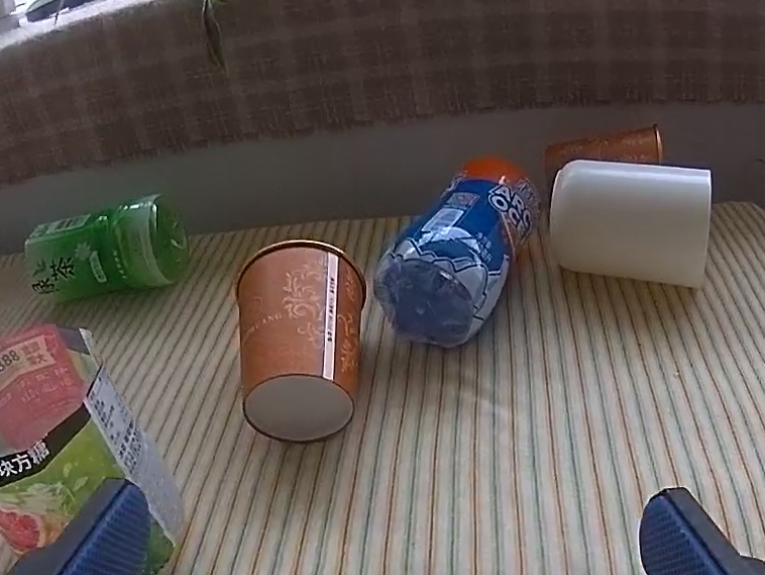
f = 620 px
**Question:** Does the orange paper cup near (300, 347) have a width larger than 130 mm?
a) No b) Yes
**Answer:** a

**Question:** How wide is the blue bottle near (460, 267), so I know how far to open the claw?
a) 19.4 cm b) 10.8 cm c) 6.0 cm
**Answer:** c

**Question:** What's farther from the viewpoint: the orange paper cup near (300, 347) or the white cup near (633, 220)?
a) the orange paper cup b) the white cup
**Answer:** b

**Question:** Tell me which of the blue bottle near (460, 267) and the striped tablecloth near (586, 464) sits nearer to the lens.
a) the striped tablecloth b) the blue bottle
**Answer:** a

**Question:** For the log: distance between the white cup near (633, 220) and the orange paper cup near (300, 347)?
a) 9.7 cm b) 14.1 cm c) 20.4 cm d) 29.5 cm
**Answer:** c

